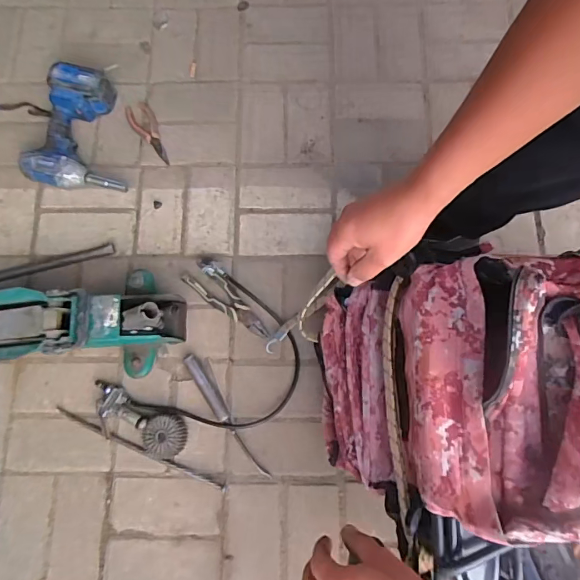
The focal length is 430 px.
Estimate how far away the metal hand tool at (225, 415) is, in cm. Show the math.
Opposite edges: (189, 353), (263, 475)
Real size across the view ≈ 24.9 cm
Size in the image = √((263 − 189)² + (475 − 353)²) = 143 px
Depth = focal length × real size ÷ size in the image = 430 × 24.9 ÷ 143 = 74.9 cm
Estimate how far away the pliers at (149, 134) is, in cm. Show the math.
Opposite edges: (137, 103), (169, 165)
Real size across the view ≈ 14.2 cm
Size in the image = √((169 − 137)² + (165 − 103)²) = 70 px
Depth = focal length × real size ÷ size in the image = 430 × 14.2 ÷ 70 = 87.2 cm
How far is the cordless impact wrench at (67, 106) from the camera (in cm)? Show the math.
Opposite edges: (71, 63), (71, 189)
Real size across the view ≈ 24.6 cm
Size in the image = 189 − 63 = 126 px
Depth = focal length × real size ÷ size in the image = 430 × 24.6 ÷ 126 = 84.0 cm
